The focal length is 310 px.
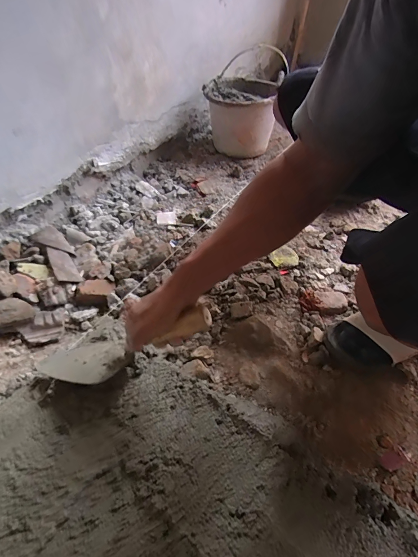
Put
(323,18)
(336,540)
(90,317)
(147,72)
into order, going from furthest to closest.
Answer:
1. (323,18)
2. (147,72)
3. (90,317)
4. (336,540)

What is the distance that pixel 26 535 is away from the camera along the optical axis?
0.371m

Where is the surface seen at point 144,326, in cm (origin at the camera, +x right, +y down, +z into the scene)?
(-8.3, 6.2, 40.1)

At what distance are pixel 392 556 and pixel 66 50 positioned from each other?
0.978 meters

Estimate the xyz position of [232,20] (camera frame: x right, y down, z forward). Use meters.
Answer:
(0.080, -0.860, 1.043)

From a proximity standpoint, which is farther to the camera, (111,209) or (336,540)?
(111,209)

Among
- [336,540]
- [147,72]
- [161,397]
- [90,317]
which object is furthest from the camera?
[147,72]

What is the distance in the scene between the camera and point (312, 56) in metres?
1.414

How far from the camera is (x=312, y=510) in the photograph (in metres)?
0.386

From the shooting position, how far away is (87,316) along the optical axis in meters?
0.633

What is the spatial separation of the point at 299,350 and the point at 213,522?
29.1 cm

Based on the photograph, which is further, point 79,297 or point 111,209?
point 111,209

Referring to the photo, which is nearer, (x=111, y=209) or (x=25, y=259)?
(x=25, y=259)

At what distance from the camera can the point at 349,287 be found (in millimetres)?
664

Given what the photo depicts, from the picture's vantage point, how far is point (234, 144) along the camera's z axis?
41.93 inches

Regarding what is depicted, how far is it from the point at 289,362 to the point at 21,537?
1.423 feet

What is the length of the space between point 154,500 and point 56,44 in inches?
31.81

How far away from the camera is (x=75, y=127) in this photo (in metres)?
0.744

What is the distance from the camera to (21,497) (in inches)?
15.66

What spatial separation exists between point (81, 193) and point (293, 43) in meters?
1.243

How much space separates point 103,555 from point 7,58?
77.0 centimetres

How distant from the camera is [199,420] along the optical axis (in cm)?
45.6

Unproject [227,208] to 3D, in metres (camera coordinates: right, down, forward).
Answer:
(0.050, -0.191, 0.855)
